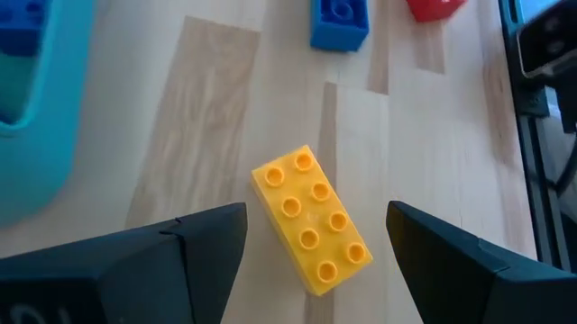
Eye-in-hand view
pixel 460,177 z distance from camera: 0.181 metres.
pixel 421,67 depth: 0.201 metres.
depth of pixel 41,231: 0.130 metres.
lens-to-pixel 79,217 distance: 0.135 metres.
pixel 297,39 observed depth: 0.188 metres.
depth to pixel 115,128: 0.149 metres.
